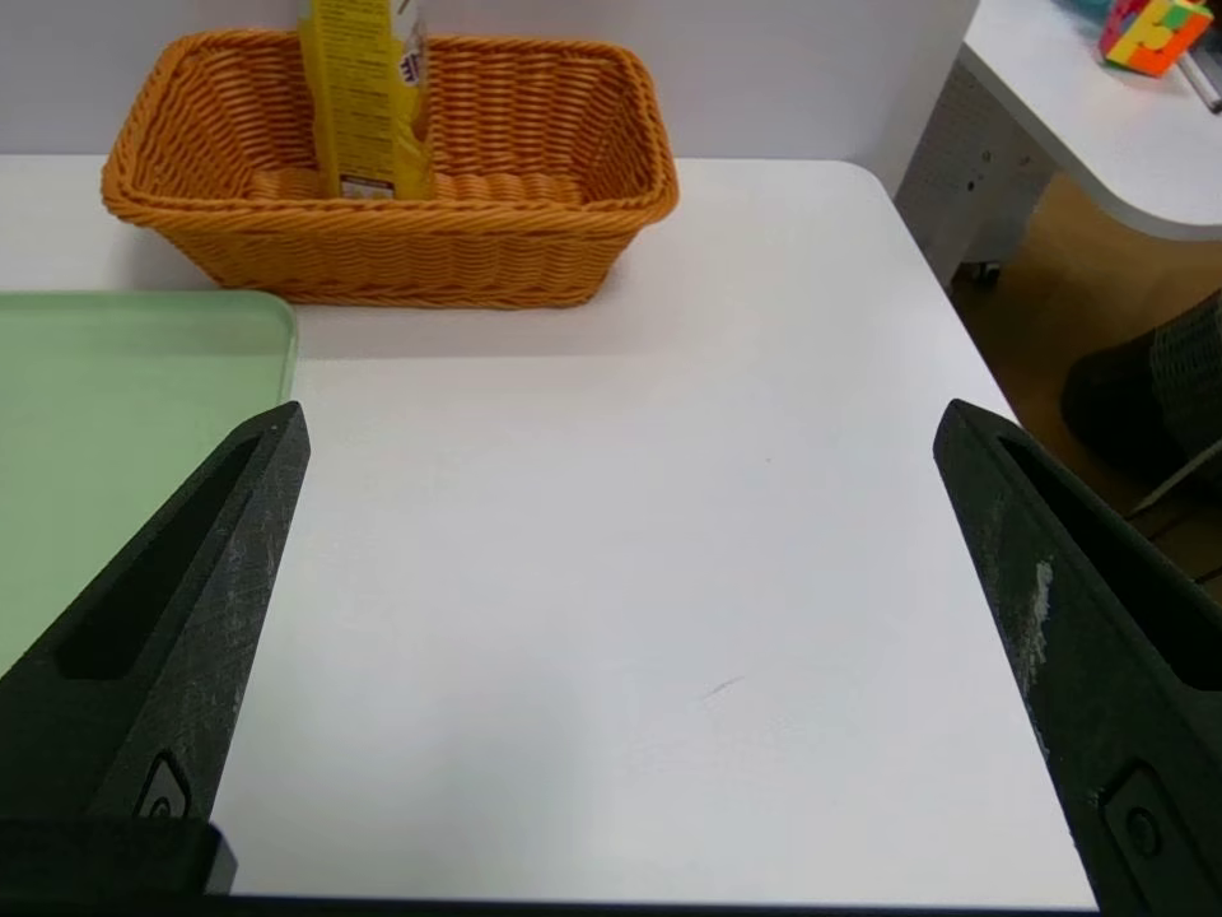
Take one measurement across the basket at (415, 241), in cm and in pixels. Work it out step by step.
Real size ≈ 29.2 cm
Edges: (107, 161), (677, 177)
Size in the image = √((677 − 107)² + (177 − 161)²) = 570 px
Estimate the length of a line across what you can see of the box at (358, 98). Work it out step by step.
Real size ≈ 5.7 cm
Edges: (312, 99), (421, 98)
Size in the image = √((421 − 312)² + (99 − 98)²) = 109 px
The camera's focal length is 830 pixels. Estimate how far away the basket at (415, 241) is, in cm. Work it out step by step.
Depth = focal length × real size / size in the image = 830 × 29.2 / 570 = 42.5 cm
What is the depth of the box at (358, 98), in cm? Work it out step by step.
Depth = focal length × real size / size in the image = 830 × 5.7 / 109 = 43.4 cm
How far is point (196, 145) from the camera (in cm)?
49.2
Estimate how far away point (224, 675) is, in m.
0.088
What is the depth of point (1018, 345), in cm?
162.0
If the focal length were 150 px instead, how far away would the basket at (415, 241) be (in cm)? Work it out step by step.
Depth = focal length × real size / size in the image = 150 × 29.2 / 570 = 7.7 cm
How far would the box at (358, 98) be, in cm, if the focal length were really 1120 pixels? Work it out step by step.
Depth = focal length × real size / size in the image = 1120 × 5.7 / 109 = 58.6 cm
